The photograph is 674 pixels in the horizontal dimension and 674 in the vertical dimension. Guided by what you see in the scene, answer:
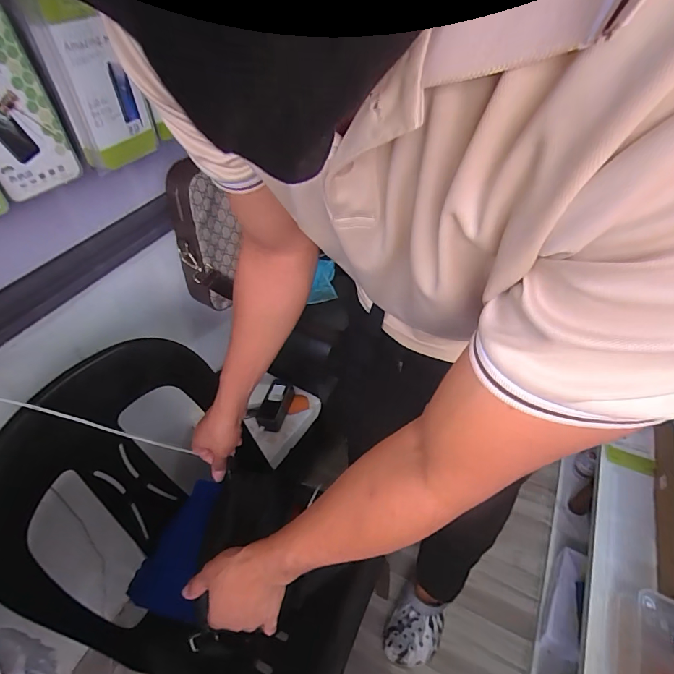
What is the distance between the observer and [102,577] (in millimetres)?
736

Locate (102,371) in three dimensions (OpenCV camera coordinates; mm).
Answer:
(-342, 51, 557)

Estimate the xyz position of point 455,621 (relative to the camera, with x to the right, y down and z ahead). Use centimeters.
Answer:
(28.4, 69.1, 96.2)

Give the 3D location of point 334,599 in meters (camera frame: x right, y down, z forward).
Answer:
(-0.006, 0.430, 0.633)

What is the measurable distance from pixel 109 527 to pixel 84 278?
50.6 centimetres

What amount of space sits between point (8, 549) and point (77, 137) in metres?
0.488

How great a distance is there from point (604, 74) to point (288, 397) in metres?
0.926

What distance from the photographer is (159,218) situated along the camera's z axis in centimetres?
70.9

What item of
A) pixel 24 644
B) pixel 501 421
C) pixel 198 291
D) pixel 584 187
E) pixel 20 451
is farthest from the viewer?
pixel 198 291

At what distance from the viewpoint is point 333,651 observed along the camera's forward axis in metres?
0.584

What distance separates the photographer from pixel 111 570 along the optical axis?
75.7 centimetres

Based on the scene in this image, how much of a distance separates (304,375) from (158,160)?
0.607m

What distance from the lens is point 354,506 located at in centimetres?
32.8

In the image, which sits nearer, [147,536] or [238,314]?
[238,314]

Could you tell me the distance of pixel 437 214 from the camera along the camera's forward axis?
0.215 meters

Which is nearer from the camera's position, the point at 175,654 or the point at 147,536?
the point at 175,654

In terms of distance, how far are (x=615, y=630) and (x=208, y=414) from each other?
30.30 inches

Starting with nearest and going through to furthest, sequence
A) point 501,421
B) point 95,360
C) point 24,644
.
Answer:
1. point 501,421
2. point 24,644
3. point 95,360

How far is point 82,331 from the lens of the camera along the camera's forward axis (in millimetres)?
642

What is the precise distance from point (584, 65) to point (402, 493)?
258mm

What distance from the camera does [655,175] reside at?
12.6cm

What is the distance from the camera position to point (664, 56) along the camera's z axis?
0.118 metres

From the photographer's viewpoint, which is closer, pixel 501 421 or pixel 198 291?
pixel 501 421
